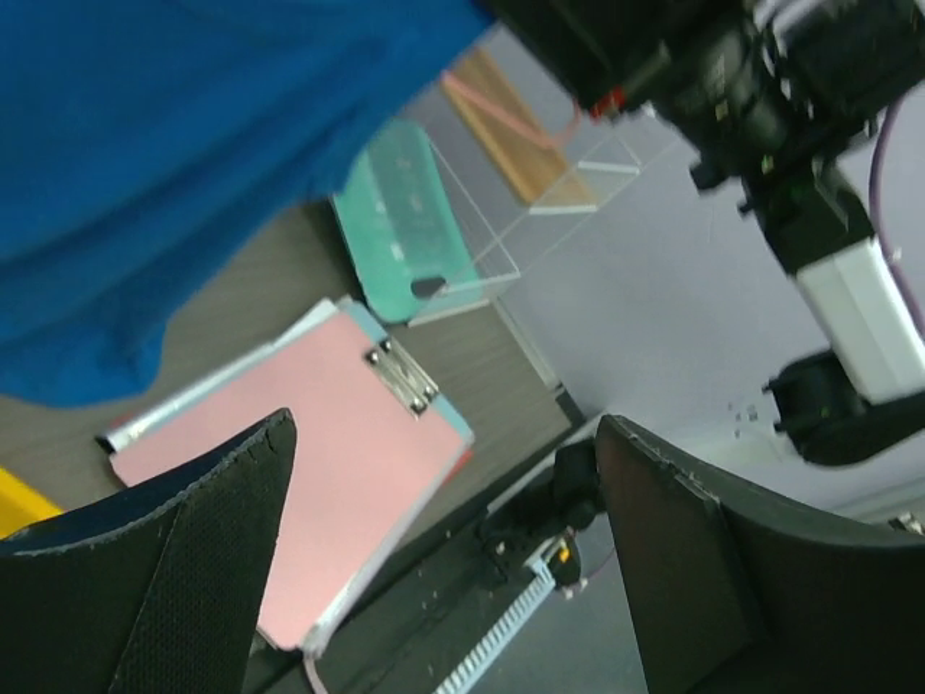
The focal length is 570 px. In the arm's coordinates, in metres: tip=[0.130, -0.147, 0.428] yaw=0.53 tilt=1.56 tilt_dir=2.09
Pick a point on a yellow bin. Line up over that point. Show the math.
Yellow bin: at (23, 506)
Going straight down, the gripper lands at: (124, 669)
Offset right in the image ≈ -0.100 m
Offset up in the image ≈ 0.080 m
Image right, in the arm's axes = (cos(yaw), sin(yaw)) = (cos(0.53), sin(0.53)) = (0.863, 0.506)
Image up, in the arm's axes = (-sin(yaw), cos(yaw)) = (-0.506, 0.863)
Move = offset right × image right + offset up × image up = -0.100 × (0.863, 0.506) + 0.080 × (-0.506, 0.863) = (-0.127, 0.018) m
Goal = tip + move = (0.130, -0.147) + (-0.127, 0.018) = (0.003, -0.129) m
Length of the move = √((-0.127)² + 0.018²) = 0.128 m
Lined up before moving (within 0.02 m)? 0.128 ≥ 0.02, so no
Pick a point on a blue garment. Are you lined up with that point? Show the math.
Blue garment: at (165, 123)
Going straight down, the gripper lands at: (124, 669)
Offset right in the image ≈ -0.107 m (measured in the arm's xy plane; from this camera angle, the point appears right of the landing spot)
Offset up in the image ≈ 0.205 m
Image right, in the arm's axes = (cos(yaw), sin(yaw)) = (cos(0.53), sin(0.53)) = (0.863, 0.506)
Image up, in the arm's axes = (-sin(yaw), cos(yaw)) = (-0.506, 0.863)
Move = offset right × image right + offset up × image up = -0.107 × (0.863, 0.506) + 0.205 × (-0.506, 0.863) = (-0.196, 0.123) m
Goal = tip + move = (0.130, -0.147) + (-0.196, 0.123) = (-0.066, -0.024) m
Length of the move = √((-0.196)² + 0.123²) = 0.231 m
Lined up (within 0.02 m)? 0.231 ≥ 0.02, so no
